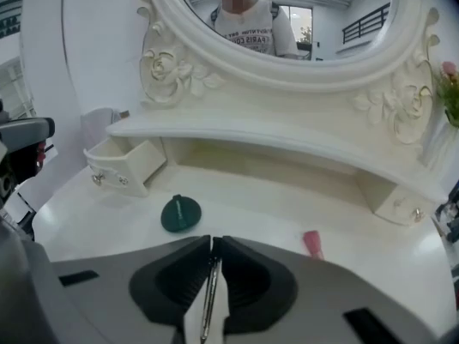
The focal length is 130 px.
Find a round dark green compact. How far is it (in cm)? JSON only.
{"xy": [181, 213], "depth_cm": 15.7}
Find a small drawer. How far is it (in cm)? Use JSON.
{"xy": [120, 165], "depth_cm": 15.7}
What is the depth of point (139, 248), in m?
0.14
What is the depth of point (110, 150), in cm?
24.2
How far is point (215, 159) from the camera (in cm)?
27.2
